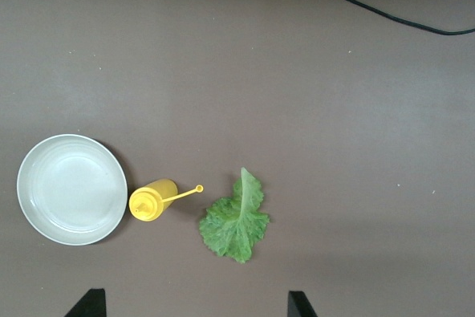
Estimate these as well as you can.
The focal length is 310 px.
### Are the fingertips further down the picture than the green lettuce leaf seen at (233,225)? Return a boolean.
true

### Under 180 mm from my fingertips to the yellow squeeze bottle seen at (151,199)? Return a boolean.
false

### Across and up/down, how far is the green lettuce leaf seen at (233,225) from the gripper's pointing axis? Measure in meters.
0.037 m right, then 0.056 m down

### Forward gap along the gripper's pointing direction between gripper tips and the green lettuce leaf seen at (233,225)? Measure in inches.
~14.8 in

